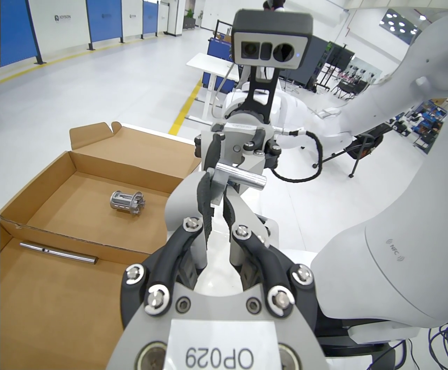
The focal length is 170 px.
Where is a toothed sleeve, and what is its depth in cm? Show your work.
Pixel: (126, 202)
Edges: (110, 201), (144, 203)
Size in pixels = √((144 − 110)² + (203 − 201)²) = 34 px
Actual size ≈ 7.5 cm
Distance = focal length × actual size / size in pixels = 170 × 7.5 / 34 = 37.5 cm
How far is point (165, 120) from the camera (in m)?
2.036
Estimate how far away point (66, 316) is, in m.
0.251
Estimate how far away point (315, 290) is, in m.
0.067
